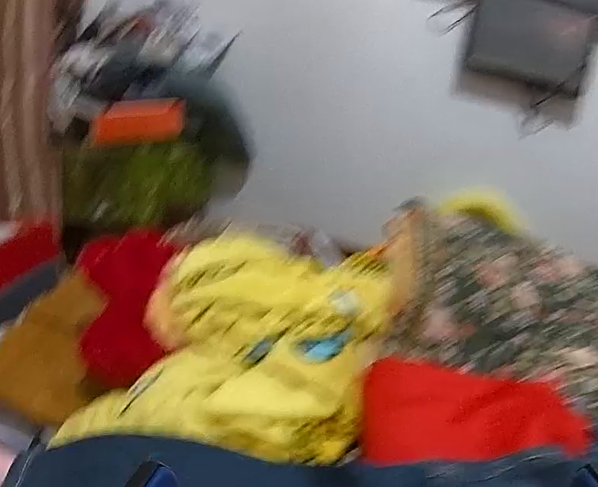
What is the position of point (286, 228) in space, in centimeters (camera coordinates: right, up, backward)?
(-4.9, 5.9, -183.3)

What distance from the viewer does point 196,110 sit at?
5.005 ft

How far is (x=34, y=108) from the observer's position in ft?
4.730

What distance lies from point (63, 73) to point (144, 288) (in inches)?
57.06

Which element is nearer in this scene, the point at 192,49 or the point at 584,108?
the point at 584,108

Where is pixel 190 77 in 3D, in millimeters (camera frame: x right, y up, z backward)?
(-373, 565, -1498)

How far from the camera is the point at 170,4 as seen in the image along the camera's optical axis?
5.115 feet

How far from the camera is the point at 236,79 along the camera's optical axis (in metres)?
1.731

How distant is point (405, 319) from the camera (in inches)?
25.29

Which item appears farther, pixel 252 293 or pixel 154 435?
pixel 252 293

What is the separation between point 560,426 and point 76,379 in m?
0.584

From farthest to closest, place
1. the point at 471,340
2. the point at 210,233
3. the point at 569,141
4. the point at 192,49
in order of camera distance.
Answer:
the point at 192,49 > the point at 569,141 > the point at 210,233 > the point at 471,340

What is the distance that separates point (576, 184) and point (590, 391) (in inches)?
42.72

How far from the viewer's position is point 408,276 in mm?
668

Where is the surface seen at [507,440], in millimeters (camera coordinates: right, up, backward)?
(207, -194, -408)

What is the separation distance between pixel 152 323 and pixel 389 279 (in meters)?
0.343

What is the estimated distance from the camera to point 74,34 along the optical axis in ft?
5.607

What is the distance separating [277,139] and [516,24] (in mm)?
932

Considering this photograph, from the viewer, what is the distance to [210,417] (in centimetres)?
41.1

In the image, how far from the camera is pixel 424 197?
1.609 m

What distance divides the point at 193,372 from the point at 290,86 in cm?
139.2

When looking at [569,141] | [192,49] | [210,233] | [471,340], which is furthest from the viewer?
[192,49]

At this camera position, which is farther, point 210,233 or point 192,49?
point 192,49
